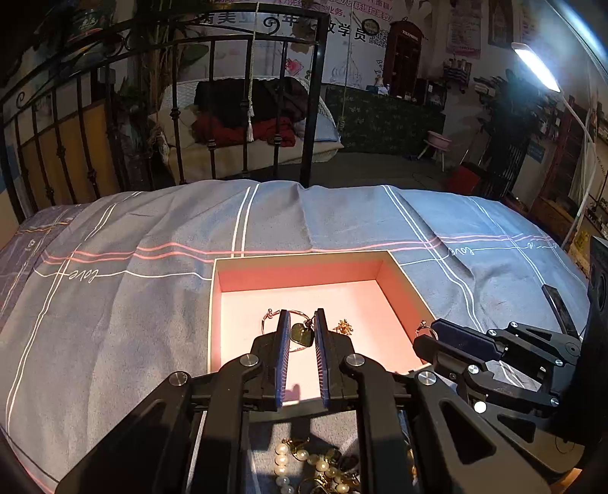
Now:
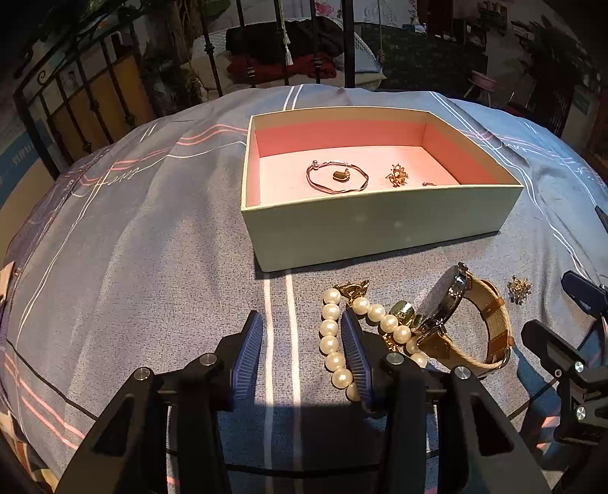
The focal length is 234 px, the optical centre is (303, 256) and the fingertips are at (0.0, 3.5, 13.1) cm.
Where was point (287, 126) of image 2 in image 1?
[247, 269]
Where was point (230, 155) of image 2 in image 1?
[187, 289]
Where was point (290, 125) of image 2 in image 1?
[250, 268]
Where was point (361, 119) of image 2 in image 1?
[317, 263]
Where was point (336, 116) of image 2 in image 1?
[293, 261]
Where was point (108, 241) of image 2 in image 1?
[81, 363]
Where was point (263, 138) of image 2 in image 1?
[225, 278]
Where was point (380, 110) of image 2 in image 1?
[336, 256]
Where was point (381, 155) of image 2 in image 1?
[333, 301]
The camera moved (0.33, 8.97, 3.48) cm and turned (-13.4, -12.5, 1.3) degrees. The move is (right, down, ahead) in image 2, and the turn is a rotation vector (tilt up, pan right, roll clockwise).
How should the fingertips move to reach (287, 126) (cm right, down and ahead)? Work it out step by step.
Same point in image 1: (247, 269)
Lens distortion: too large to triangulate
Depth by eye ≈ 20.6 cm
Right of the camera ≈ -1.6 cm
Down from the camera ≈ -12.8 cm
From the fingertips = (right, down, depth) - fingertips = (-1.6, -12.8, 20.6) - (0.0, 3.5, 13.1) = (-1.6, -16.3, 7.5) cm
Is that point where the fingertips would close? no
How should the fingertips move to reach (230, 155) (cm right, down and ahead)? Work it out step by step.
Same point in image 1: (187, 289)
Lens distortion: too large to triangulate
Depth by eye ≈ 22.2 cm
Right of the camera ≈ -7.7 cm
Down from the camera ≈ -10.6 cm
From the fingertips = (right, down, depth) - fingertips = (-7.7, -10.6, 22.2) - (0.0, 3.5, 13.1) = (-7.7, -14.1, 9.1) cm
Is that point where the fingertips would close? no
